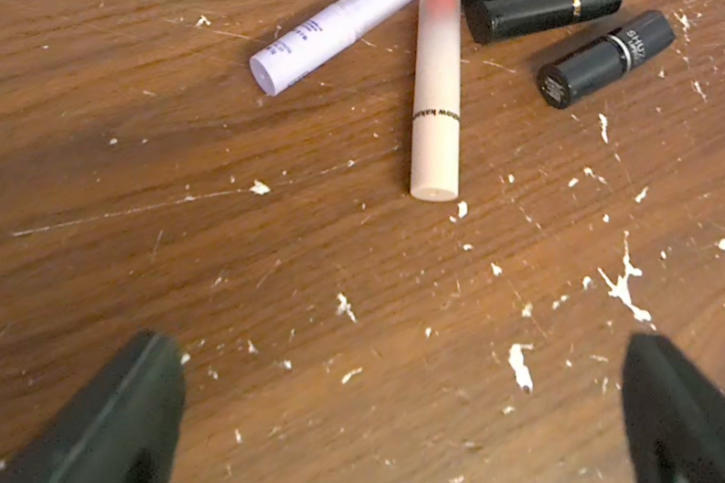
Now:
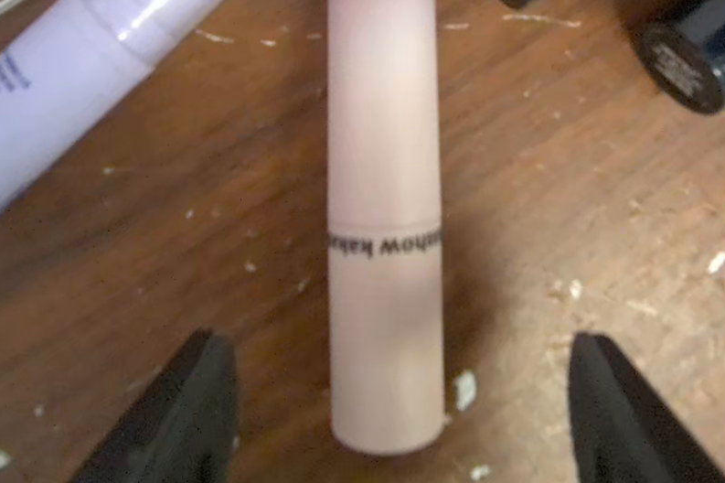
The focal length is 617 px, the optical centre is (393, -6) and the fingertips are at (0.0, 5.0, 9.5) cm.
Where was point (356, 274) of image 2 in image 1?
[428, 122]
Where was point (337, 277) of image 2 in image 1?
[419, 126]
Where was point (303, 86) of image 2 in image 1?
[402, 69]
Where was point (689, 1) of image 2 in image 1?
[558, 60]
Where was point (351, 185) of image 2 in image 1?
[429, 90]
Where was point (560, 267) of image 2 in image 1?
[504, 167]
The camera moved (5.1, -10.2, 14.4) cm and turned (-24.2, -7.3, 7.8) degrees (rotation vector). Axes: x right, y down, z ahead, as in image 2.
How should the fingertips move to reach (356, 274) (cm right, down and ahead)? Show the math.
Match in image 1: (428, 122)
Lens distortion: small
Without the rotation = (428, 122) rotated by (24.2, 7.3, -7.8) degrees = (508, -154)
Shift in y = -154 - 274 = -428 px
Pixels from centre = -154 - (-6) = -148 px
Depth = (focal length × move down - pixels from centre × move ahead) / shift = (617 × (-10.2) - (-148) × 14.4) / (-428) = (-6293.4 - (-2131.2)) / (-428) = -4162.2 / (-428) = 9.7 cm
Right of the camera ≈ -0.6 cm
Down from the camera ≈ 4.1 cm
From the fingertips = (right, down, depth) - fingertips = (-0.6, 4.1, 9.7) - (0.0, 5.0, 9.5) = (-0.6, -0.9, 0.2) cm
Would closing now pinch that exact spot? maybe
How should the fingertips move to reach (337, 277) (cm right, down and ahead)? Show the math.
Match in image 1: (419, 126)
Lens distortion: small
Without the rotation = (419, 126) rotated by (24.2, 7.3, -7.8) degrees = (500, -149)
Shift in y = -149 - 277 = -426 px
Pixels from centre = -149 - (-6) = -143 px
Depth = (focal length × move down - pixels from centre × move ahead) / shift = (617 × (-10.2) - (-143) × 14.4) / (-426) = (-6293.4 - (-2059.2)) / (-426) = -4234.2 / (-426) = 9.9 cm
Right of the camera ≈ -0.9 cm
Down from the camera ≈ 4.2 cm
From the fingertips = (right, down, depth) - fingertips = (-0.9, 4.2, 9.9) - (0.0, 5.0, 9.5) = (-0.9, -0.8, 0.4) cm
Would closing now pinch that exact spot? maybe
